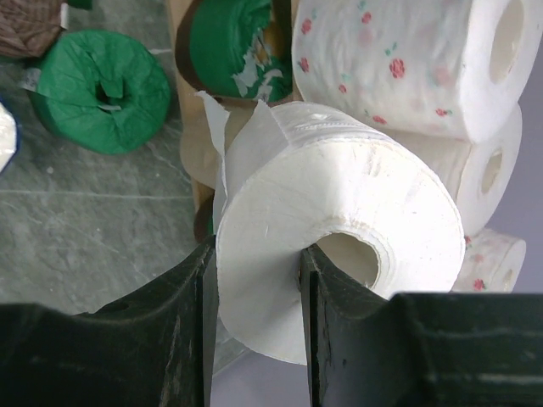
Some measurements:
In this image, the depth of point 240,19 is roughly 29.5 cm.
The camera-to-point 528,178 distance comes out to 47.0 cm.
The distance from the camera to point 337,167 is 11.8 cm.
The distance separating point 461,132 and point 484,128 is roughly 2.0 cm.
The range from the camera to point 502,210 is 50.8 cm.
